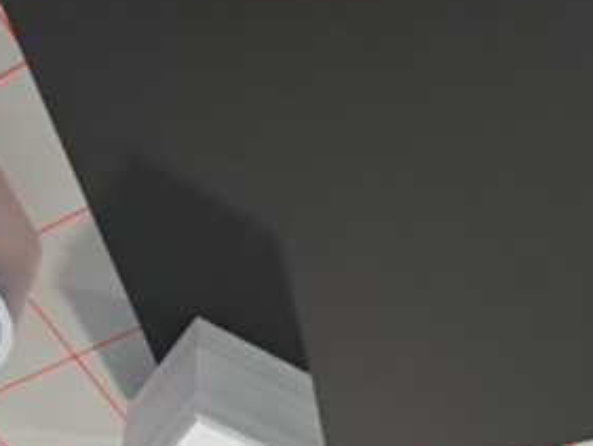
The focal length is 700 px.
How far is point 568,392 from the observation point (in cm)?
26.7

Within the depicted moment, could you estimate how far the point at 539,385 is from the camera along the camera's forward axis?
0.866ft

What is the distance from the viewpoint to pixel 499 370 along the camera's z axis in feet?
0.848

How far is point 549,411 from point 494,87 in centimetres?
12.9

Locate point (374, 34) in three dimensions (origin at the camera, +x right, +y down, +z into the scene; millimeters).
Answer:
(21, -51, 195)

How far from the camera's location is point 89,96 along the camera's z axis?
0.633 feet

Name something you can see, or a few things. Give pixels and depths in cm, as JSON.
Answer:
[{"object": "cube", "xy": [220, 444], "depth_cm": 19.8}]

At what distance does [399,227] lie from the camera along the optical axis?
0.740 feet

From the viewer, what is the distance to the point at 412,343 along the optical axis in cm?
24.9

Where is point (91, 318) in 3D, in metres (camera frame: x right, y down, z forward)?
(-0.069, 0.032, 0.230)

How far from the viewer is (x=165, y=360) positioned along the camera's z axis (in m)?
0.237

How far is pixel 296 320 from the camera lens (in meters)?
0.239
